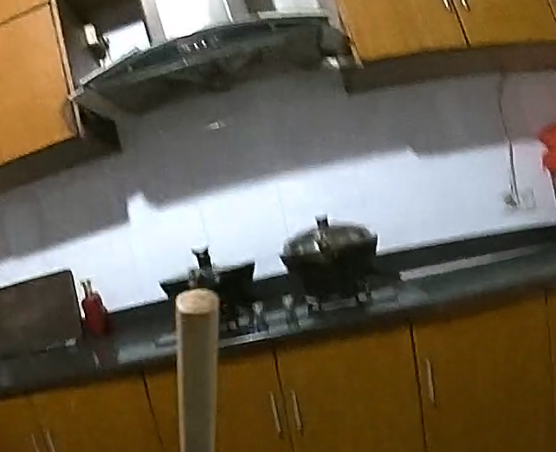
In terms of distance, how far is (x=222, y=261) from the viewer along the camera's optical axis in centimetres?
195.0

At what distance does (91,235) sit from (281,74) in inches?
37.35

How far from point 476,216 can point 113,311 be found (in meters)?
1.430

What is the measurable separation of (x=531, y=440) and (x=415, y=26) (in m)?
1.279

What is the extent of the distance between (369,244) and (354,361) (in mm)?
382

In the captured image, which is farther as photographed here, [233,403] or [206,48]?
[206,48]

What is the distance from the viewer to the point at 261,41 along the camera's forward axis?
156.1 centimetres

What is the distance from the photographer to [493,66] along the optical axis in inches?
71.32

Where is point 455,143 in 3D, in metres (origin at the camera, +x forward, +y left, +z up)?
(1.919, -0.663, 0.333)

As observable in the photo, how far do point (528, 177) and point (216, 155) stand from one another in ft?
3.887

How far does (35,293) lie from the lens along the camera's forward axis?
1938mm

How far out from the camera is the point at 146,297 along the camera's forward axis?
1959 mm

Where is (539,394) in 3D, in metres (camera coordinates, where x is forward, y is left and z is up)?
(1.341, -0.766, -0.428)

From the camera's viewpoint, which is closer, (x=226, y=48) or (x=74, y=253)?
(x=226, y=48)

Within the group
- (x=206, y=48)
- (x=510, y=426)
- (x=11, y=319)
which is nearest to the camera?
(x=510, y=426)

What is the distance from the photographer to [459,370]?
1.353 meters

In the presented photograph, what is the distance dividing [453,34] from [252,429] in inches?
53.29

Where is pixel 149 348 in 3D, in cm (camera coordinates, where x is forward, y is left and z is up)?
(150.2, 37.7, -35.6)

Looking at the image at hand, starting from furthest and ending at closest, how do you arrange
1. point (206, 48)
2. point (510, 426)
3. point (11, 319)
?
point (11, 319)
point (206, 48)
point (510, 426)

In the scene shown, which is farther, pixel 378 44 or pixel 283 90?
pixel 283 90

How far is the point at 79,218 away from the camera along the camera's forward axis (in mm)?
1989

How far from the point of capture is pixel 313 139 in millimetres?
1949

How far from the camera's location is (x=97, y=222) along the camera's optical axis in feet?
6.506
